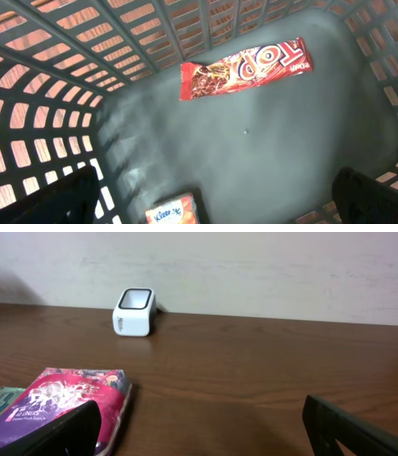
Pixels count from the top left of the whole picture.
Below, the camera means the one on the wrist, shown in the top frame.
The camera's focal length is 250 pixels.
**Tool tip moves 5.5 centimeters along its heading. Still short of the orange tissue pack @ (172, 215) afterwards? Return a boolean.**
true

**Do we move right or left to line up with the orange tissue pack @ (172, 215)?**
left

